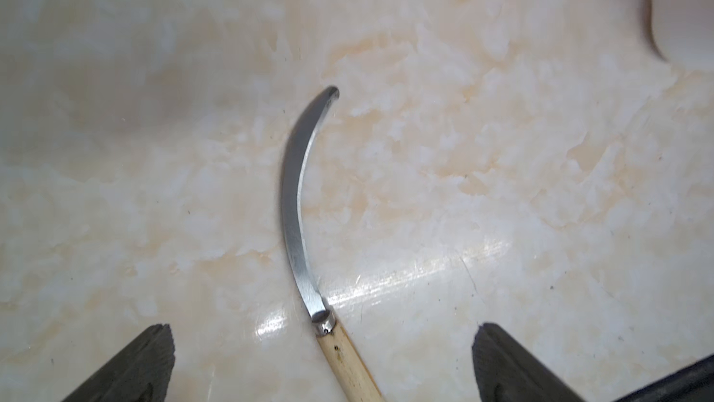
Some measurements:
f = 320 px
Is the orange-handled grey-bladed sickle @ 343,357 to your left, gripper-wise?
no
How far away along the pointing direction is the orange-handled grey-bladed sickle @ 343,357 from the gripper fingertips? (Unit: mm)
About 84 millimetres, forward only.
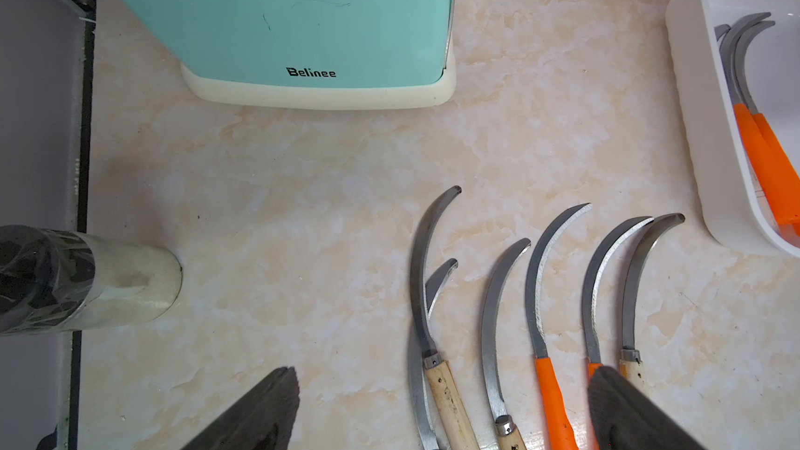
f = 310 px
Is the wooden handle @ 453,414 to your left, gripper-wise?
no
How far away along the pointing direction is the wooden handle @ 453,414 from the gripper fingertips? (Unit: mm)
About 102 millimetres, forward only.
